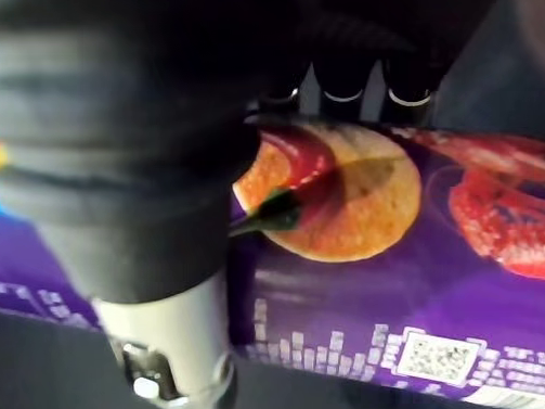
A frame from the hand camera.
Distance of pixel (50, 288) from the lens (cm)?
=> 8.5 cm.
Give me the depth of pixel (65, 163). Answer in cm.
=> 4.9 cm.
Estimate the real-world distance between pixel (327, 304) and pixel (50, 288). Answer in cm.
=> 7.1 cm.
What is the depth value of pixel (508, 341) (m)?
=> 0.070 m.
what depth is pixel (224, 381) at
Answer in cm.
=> 7.9 cm.
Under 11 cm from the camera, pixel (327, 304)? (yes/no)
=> Yes.
